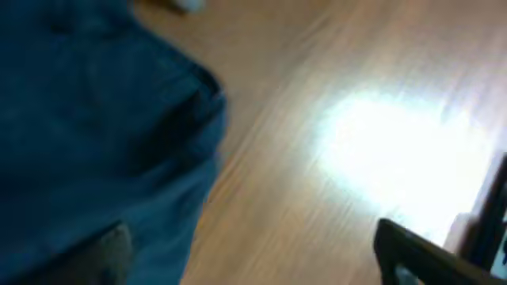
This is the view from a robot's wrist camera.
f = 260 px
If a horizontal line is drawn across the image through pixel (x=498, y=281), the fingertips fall above it.
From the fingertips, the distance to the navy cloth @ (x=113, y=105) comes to 8.2 inches.
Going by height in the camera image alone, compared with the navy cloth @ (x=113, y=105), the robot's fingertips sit lower.
